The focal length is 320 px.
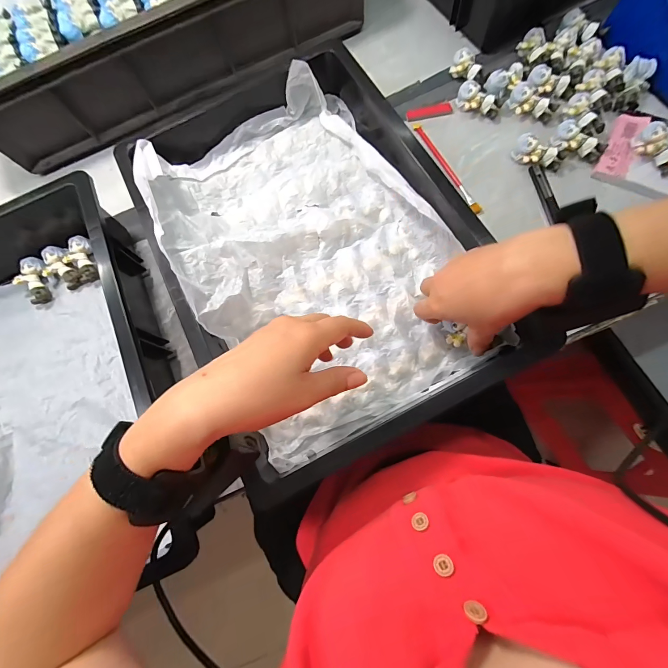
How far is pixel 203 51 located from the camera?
0.439 meters

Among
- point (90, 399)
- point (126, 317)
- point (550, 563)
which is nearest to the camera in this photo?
point (550, 563)

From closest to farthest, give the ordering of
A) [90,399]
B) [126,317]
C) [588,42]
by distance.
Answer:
[126,317], [90,399], [588,42]

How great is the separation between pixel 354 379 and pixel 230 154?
1.166 feet

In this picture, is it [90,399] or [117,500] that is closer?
[117,500]

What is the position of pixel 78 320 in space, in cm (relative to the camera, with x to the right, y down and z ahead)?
(-33.3, -1.8, 42.1)

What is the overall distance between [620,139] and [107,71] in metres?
0.650

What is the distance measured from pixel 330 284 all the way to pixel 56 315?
0.367 metres

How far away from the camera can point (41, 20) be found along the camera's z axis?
0.448 m

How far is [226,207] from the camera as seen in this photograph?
40.4 cm

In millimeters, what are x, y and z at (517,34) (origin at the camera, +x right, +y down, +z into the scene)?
(271, -442, 476)

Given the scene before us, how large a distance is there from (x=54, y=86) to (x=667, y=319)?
38.39 inches

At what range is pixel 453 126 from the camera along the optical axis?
1.491ft

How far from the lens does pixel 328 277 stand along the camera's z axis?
1.241 feet

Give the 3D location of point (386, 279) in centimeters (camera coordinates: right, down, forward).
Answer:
(6.1, -6.3, 37.1)

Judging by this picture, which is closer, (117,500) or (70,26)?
(117,500)

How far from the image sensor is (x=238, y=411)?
181mm

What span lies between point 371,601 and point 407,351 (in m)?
0.219

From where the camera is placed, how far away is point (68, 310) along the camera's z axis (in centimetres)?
42.7

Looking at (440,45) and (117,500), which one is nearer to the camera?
(117,500)

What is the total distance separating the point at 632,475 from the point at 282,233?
0.801m

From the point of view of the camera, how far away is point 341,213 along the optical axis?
1.284 ft

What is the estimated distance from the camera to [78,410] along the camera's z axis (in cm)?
37.9
